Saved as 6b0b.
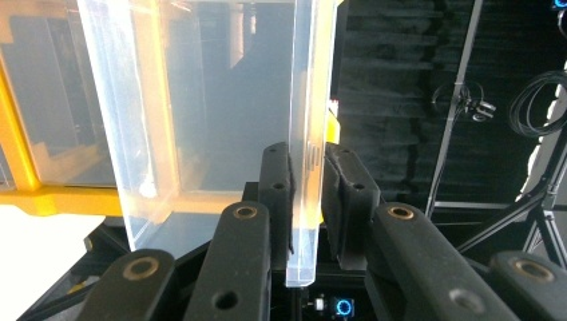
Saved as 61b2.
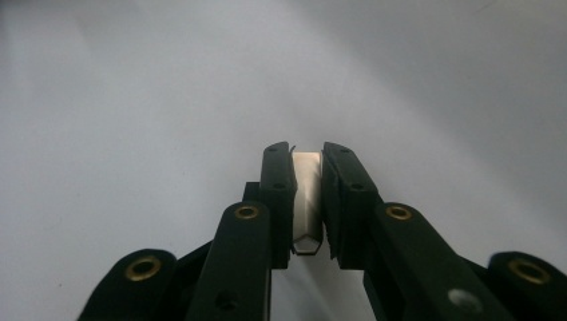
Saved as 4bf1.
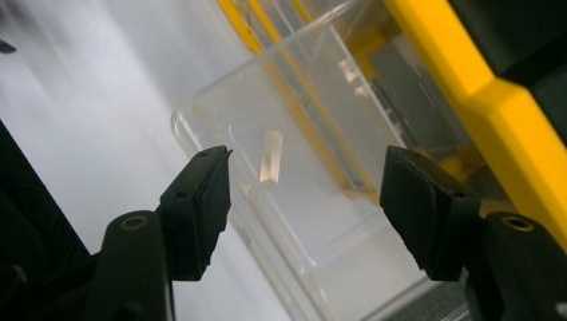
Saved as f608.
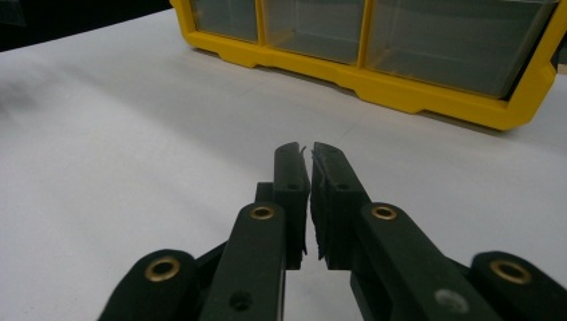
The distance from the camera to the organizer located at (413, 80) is 0.8 ft.
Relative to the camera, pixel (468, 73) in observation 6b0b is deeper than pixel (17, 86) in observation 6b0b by 5.7 ft.
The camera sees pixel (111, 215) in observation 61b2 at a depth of 0.4 ft.
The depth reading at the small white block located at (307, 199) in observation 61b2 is 0.3 ft.
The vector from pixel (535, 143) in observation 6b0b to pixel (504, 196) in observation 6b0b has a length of 1.4 ft.
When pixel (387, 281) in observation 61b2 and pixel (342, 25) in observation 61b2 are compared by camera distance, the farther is pixel (342, 25) in observation 61b2.
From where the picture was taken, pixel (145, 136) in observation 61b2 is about 0.5 ft away.
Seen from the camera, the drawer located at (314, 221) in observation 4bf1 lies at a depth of 1.3 ft.
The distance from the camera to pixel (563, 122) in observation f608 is 0.8 ft.
